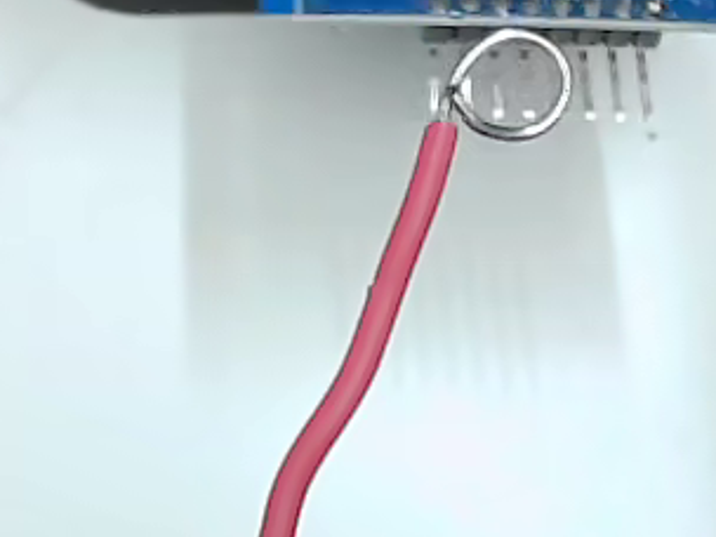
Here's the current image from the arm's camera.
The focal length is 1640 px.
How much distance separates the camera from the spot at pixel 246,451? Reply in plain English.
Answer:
The camera is 12.4 inches from the spot at pixel 246,451.
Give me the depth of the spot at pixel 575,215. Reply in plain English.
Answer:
I'd say 13.4 inches.
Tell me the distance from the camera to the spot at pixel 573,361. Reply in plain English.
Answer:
The depth is 12.8 inches.
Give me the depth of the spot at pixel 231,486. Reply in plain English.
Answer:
Estimated at 12.3 inches.
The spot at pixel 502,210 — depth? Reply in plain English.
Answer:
Depth: 13.4 inches.
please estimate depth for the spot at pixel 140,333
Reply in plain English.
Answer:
It's roughly 12.8 inches from the lens.
